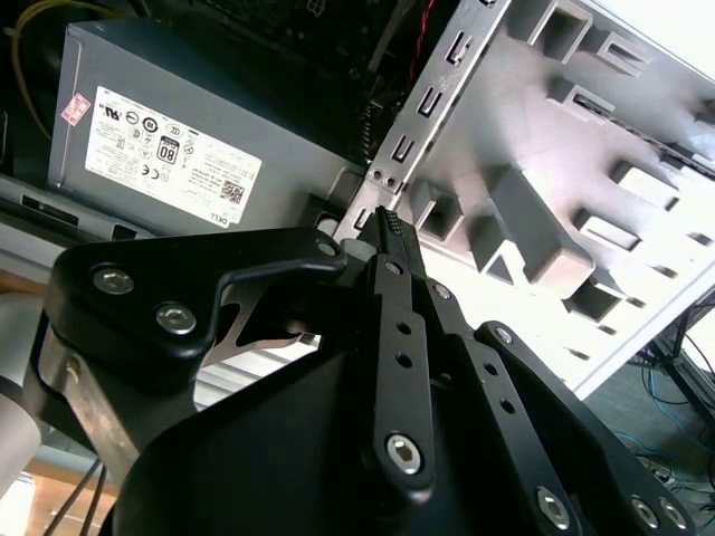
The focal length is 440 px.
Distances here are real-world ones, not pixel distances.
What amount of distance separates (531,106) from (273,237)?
29.3 centimetres

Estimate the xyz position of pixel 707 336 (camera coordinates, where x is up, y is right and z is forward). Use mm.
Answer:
(-214, 1038, 1292)

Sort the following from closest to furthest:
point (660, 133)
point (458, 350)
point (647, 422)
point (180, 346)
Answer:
point (180, 346), point (458, 350), point (660, 133), point (647, 422)

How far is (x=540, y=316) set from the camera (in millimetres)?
446

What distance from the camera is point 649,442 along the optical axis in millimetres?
1807

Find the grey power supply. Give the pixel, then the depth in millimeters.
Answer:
(191, 133), 202 millimeters

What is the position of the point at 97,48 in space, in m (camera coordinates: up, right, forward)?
(0.091, -0.109, 0.184)

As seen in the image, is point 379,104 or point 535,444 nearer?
point 535,444

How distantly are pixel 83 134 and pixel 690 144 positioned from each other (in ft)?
1.36

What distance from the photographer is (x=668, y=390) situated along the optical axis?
1630mm

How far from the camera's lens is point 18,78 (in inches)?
10.62

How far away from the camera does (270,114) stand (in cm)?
20.7

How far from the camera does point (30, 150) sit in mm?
250

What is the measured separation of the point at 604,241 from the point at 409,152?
0.888 feet

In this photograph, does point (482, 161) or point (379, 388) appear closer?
point (379, 388)

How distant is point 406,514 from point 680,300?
482 mm

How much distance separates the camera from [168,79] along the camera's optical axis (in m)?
0.19

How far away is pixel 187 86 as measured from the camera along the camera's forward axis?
19.1 centimetres
